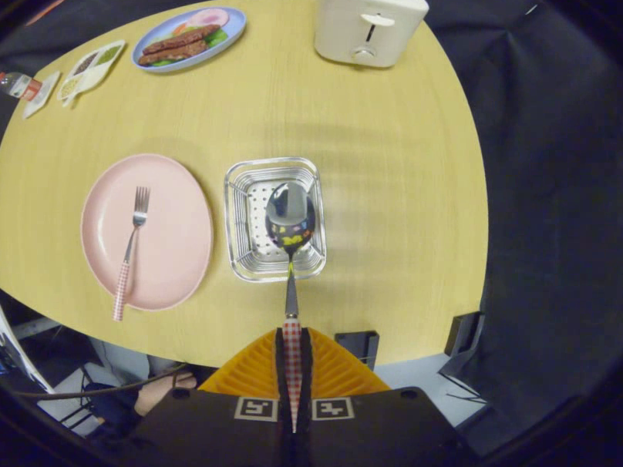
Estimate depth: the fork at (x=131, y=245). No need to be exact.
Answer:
roughly 265 mm
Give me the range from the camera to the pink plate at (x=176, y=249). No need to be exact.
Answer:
roughly 275 mm
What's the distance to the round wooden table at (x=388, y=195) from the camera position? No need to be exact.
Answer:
roughly 293 mm
